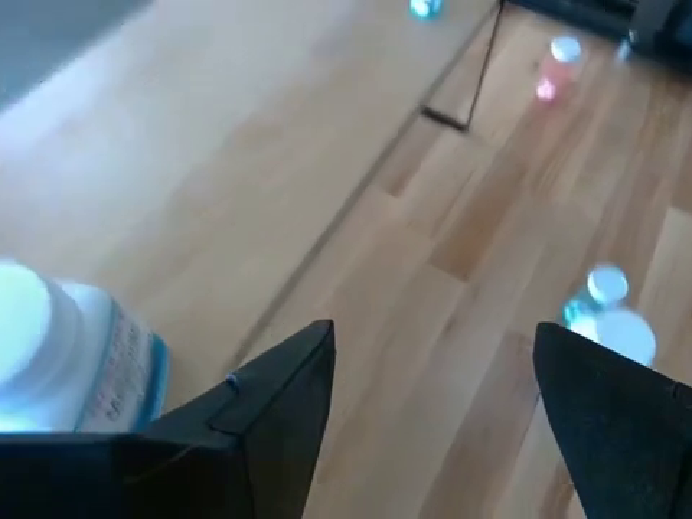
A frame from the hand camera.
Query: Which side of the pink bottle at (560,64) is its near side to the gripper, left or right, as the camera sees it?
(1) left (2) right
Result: (1)
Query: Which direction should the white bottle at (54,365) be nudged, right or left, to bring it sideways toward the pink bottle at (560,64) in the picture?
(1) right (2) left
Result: (1)
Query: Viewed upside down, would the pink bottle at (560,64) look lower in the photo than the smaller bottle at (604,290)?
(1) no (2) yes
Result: (2)
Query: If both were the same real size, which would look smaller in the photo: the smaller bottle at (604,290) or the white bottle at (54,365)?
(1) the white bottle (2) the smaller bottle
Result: (2)
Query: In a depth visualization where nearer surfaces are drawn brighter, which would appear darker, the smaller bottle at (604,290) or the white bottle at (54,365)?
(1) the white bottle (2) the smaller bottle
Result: (2)
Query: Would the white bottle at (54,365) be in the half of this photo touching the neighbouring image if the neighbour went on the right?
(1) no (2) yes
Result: (1)
